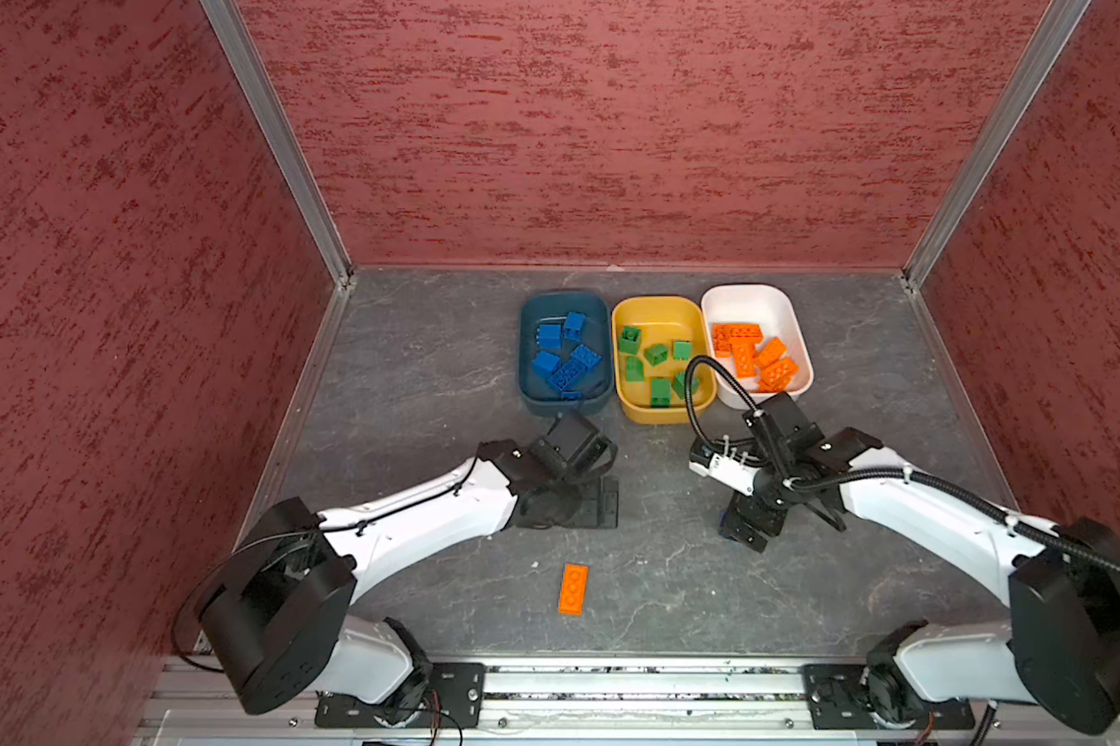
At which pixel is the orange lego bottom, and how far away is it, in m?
(574, 582), 0.844 m
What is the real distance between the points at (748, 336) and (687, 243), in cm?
24.7
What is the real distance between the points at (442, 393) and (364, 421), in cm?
13.5
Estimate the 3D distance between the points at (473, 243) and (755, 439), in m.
0.74
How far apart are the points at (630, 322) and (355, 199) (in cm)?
57.4
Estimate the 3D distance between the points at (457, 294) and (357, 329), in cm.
19.8
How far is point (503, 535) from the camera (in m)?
0.89
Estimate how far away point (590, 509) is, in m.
0.76
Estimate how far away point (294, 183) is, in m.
1.08
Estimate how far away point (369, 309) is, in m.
1.19
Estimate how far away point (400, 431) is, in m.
1.01
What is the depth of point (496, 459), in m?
0.61
